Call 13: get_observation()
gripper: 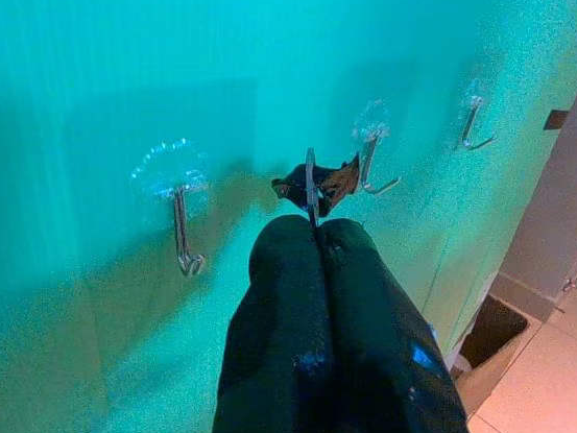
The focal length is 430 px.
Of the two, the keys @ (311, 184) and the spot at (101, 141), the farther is the keys @ (311, 184).
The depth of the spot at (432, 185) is 239 millimetres.
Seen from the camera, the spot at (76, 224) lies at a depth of 95 millimetres.
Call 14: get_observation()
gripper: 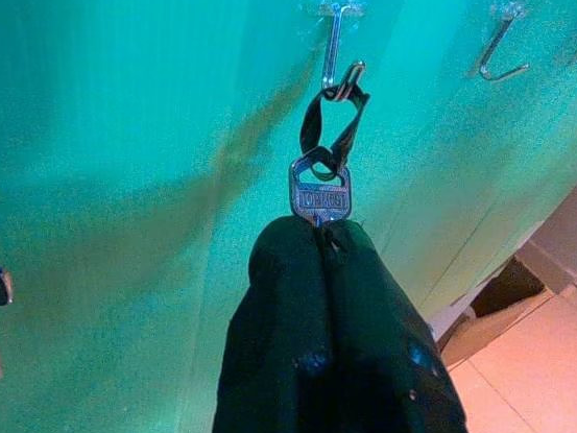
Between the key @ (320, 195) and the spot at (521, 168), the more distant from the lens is the spot at (521, 168).
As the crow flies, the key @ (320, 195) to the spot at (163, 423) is 214 millimetres.
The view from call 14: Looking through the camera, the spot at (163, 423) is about 257 millimetres away.
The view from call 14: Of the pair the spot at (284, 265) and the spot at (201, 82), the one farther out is the spot at (201, 82).
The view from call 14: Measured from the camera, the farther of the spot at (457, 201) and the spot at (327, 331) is the spot at (457, 201).
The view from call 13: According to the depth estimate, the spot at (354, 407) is 62 millimetres from the camera.
